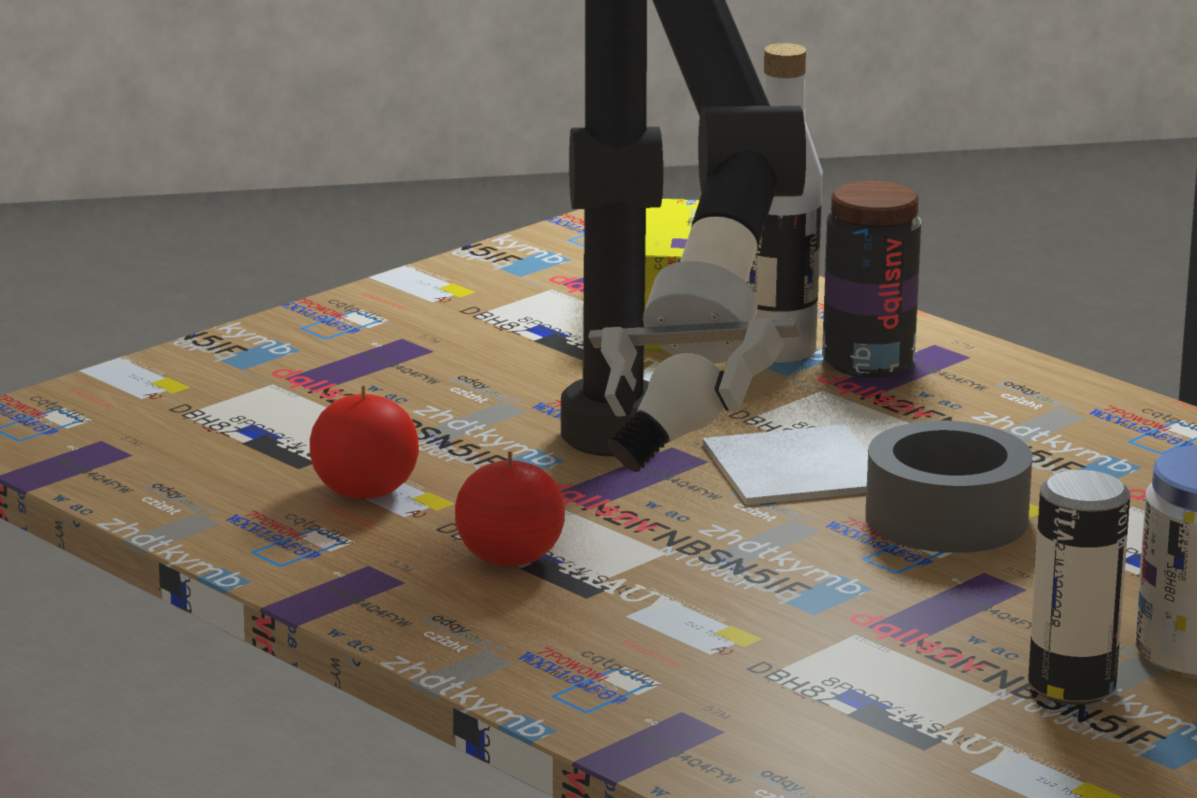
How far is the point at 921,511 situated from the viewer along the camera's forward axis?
2.372 metres

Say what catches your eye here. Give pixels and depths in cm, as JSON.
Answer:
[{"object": "bulb", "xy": [669, 408], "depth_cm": 208.0}, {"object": "can", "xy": [1078, 586], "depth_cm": 214.7}]

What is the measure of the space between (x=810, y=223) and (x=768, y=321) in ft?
1.841

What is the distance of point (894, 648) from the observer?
2249mm

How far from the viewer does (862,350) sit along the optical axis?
264.3 centimetres

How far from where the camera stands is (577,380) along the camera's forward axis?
2.553 m

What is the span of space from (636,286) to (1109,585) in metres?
0.474

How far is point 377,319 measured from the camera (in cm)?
275.4

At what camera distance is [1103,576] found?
2.147 meters

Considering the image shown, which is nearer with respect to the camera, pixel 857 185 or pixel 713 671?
pixel 713 671

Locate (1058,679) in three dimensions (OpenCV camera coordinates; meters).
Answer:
(0.274, 0.168, 2.174)

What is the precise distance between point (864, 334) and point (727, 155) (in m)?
0.473

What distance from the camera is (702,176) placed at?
221.9cm

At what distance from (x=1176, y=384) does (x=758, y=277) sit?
1.882m

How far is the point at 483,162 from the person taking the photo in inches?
201.75

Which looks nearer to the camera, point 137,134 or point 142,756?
point 142,756

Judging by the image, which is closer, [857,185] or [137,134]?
[857,185]

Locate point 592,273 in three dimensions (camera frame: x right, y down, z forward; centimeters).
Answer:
(-0.4, -8.6, 248.5)
